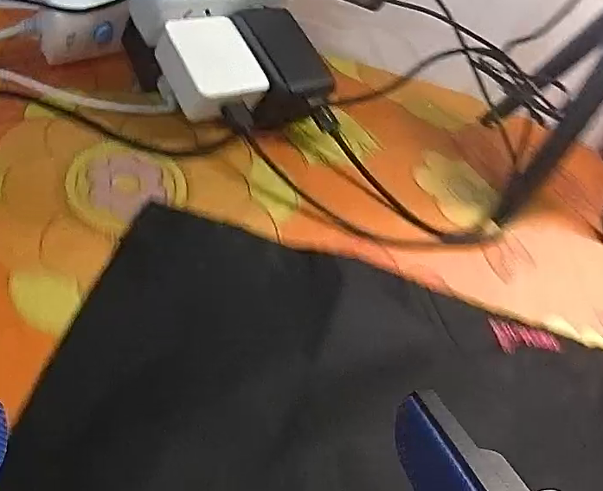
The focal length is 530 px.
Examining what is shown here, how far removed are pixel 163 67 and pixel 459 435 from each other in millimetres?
249

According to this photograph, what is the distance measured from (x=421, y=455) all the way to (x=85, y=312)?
157 millimetres

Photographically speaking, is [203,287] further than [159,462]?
Yes

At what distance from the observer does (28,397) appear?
0.180m

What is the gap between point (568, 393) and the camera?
0.831ft

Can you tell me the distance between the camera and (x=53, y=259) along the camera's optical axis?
221 mm

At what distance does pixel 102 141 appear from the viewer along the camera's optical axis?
10.74 inches

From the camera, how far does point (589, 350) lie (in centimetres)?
27.8

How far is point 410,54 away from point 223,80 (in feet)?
0.618

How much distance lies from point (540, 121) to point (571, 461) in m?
0.189

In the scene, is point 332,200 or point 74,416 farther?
point 332,200

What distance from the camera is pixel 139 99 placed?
301 millimetres

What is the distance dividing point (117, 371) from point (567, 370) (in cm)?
23.0

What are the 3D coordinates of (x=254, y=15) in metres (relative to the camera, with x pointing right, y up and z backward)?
(-0.024, 0.135, -0.294)

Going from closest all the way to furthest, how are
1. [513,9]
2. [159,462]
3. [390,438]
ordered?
[159,462], [390,438], [513,9]

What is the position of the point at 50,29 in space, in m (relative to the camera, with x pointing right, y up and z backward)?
(-0.141, 0.128, -0.269)

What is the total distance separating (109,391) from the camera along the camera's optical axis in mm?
190

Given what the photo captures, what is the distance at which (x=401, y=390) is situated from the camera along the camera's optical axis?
8.82 inches

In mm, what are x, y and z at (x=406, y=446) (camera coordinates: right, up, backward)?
(25, -44, -113)

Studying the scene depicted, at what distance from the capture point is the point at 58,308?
0.207m

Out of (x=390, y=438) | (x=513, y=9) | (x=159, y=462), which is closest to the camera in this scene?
(x=159, y=462)

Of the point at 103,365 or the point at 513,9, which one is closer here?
the point at 103,365
